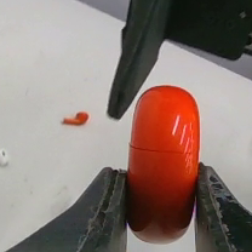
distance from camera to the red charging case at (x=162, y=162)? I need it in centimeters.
Approximately 12.9cm.

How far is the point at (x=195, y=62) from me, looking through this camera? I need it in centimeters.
I'd say 77.2cm.

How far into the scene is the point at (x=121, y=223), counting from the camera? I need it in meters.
I'd say 0.121m.

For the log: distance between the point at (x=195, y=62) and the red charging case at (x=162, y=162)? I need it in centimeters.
Around 66.2cm.

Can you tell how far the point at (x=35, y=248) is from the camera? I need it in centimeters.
The depth is 8.5cm.

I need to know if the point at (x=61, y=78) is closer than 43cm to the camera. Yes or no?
no

